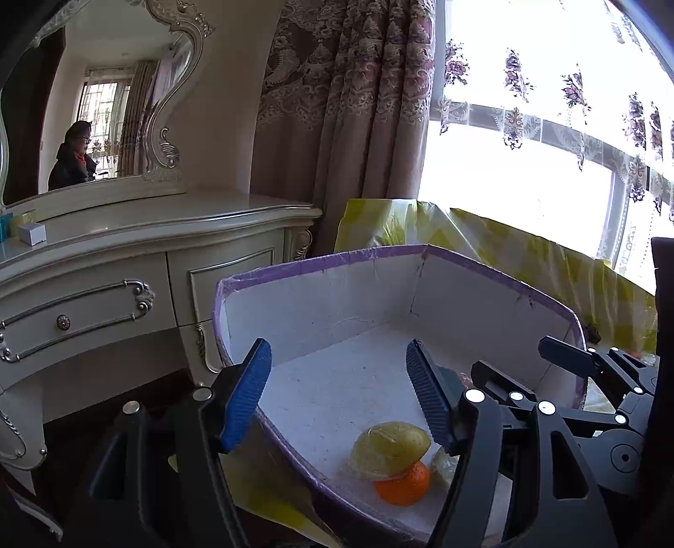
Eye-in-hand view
Prompt: Guess how far the cream dressing table near (127, 269) is from the lens. In centimetres, please.
Response: 32.0 cm.

Prompt: depth of point (180, 125)
In centimetres, please.
Response: 59.2 cm.

Prompt: Tell me the distance from the viewpoint to the orange near (402, 484). In centimetres, please.
Response: 13.3 cm.

Prompt: Quick sanity check: the green fruit near (389, 448) more than 7 cm out from the camera? Reply YES or NO.
Response: YES.

